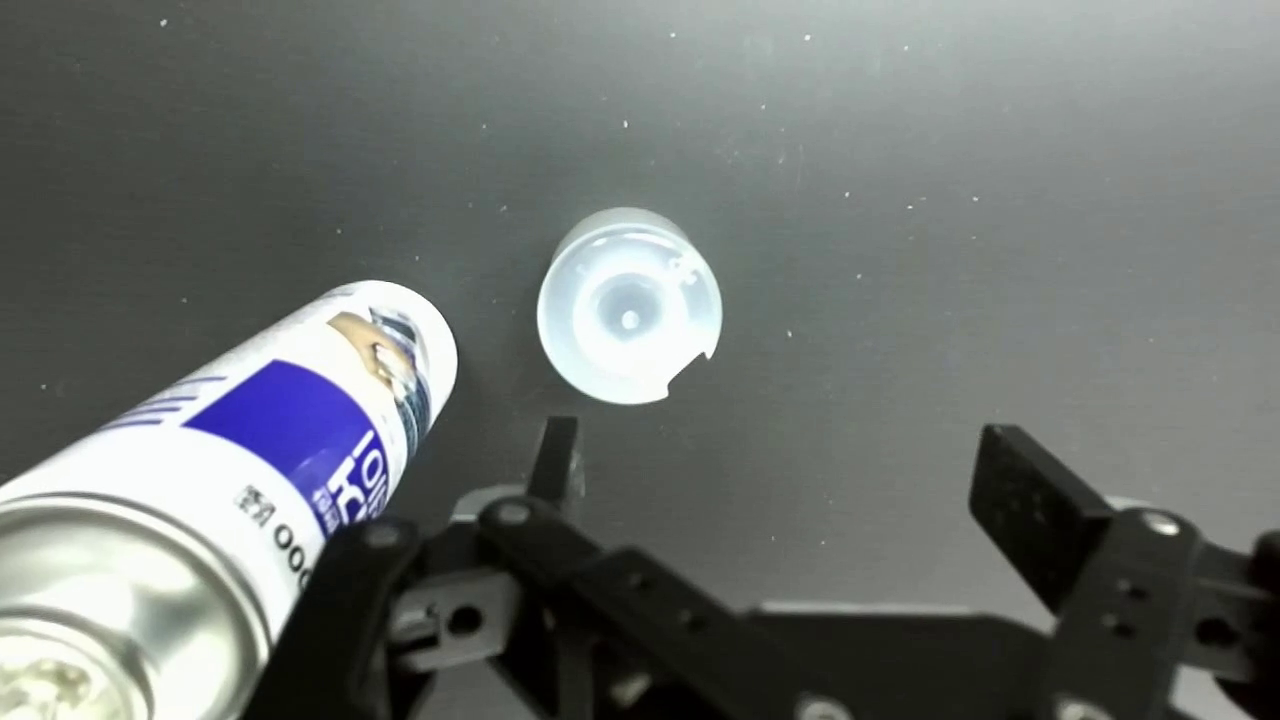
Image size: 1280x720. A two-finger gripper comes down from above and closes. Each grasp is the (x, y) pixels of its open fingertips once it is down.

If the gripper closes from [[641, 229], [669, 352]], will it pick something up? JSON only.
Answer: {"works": false, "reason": "too_narrow"}

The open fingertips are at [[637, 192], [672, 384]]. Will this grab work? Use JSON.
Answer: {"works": true}

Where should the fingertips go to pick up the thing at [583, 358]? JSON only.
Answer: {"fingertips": [[525, 311], [729, 283]]}

